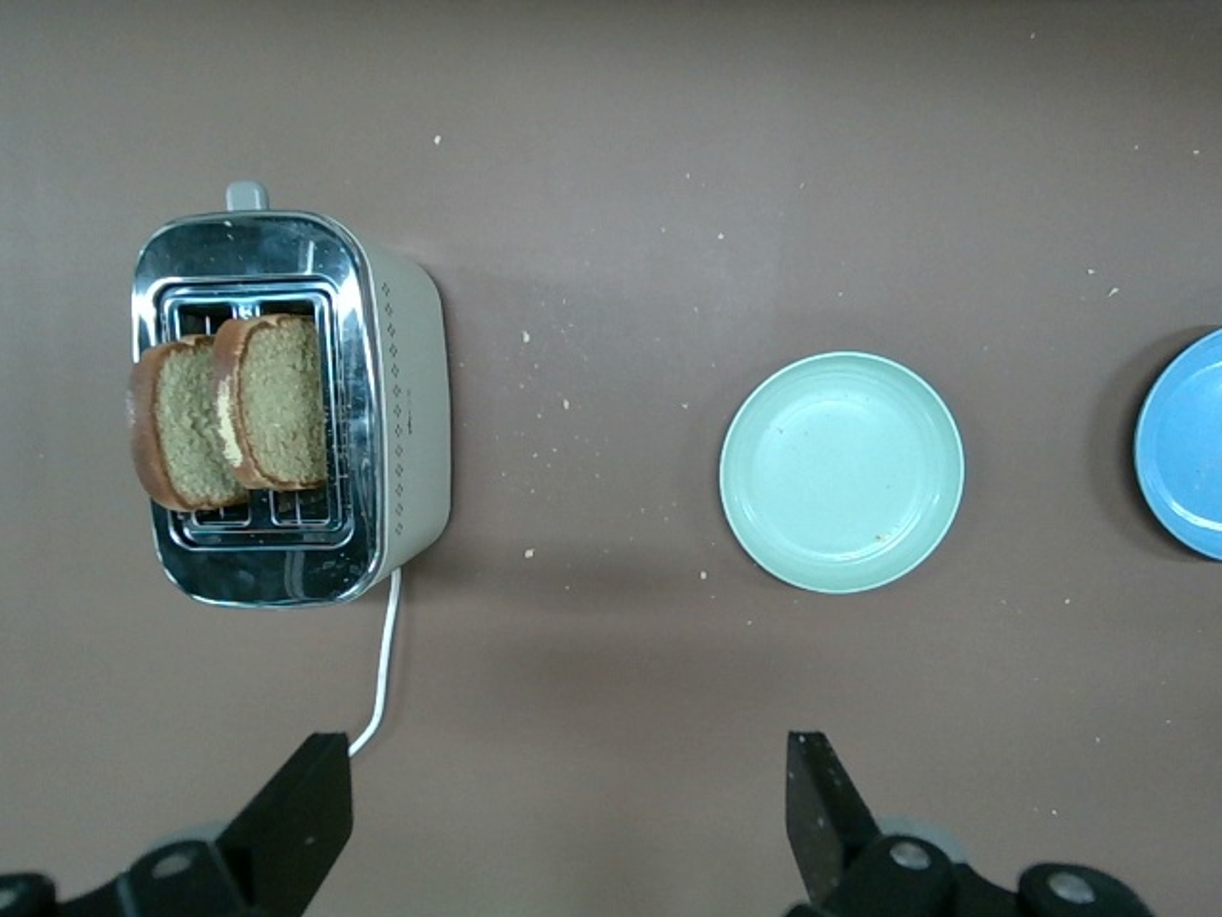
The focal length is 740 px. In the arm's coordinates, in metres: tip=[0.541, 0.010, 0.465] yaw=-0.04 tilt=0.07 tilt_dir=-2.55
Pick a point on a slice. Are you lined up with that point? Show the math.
Slice: at (184, 472)
Going straight down, the gripper lands at: (637, 467)
Offset right in the picture: about -0.260 m
Offset up in the picture: about 0.029 m
Picture right, in the arm's axes = (cos(yaw), sin(yaw)) = (cos(-0.04), sin(-0.04)) = (0.999, -0.040)
Picture up, in the arm's axes = (-sin(yaw), cos(yaw)) = (0.040, 0.999)
Move = offset right * picture right + offset up * picture up = -0.260 * (0.999, -0.040) + 0.029 * (0.040, 0.999) = (-0.259, 0.039) m
Goal = tip + move = (0.541, 0.010) + (-0.259, 0.039) = (0.282, 0.049) m
Length of the move = sqrt((-0.259)^2 + 0.039^2) = 0.262 m
Lined up (within 0.02 m)? 0.262 >= 0.02, so no
